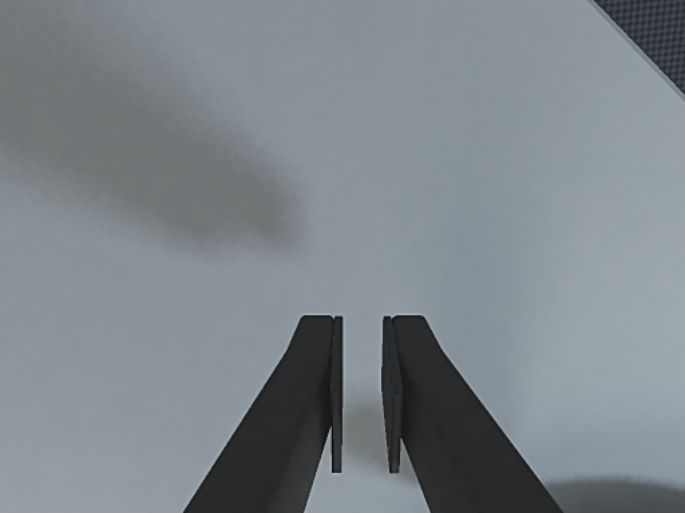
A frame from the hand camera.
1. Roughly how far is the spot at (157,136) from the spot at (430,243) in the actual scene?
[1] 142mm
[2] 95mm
2
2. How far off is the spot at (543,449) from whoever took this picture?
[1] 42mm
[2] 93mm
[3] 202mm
3
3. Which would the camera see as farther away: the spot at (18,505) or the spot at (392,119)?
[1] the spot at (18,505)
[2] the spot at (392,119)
1
